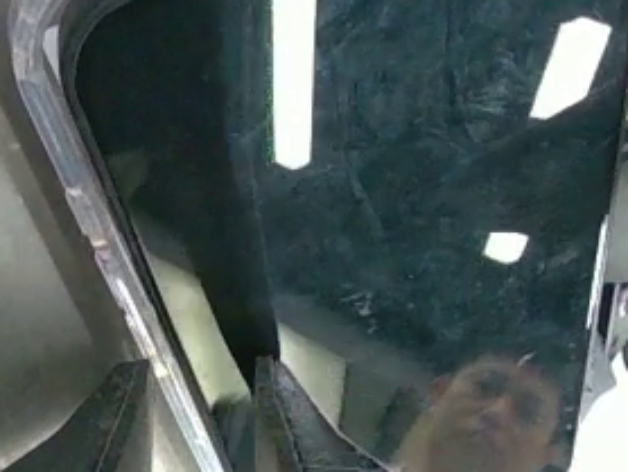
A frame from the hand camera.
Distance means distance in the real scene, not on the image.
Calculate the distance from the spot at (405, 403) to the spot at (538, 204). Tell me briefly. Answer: Approximately 5 centimetres.
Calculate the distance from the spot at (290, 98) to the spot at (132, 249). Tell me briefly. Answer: Approximately 3 centimetres.
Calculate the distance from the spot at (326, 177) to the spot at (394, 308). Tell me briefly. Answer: Approximately 3 centimetres.
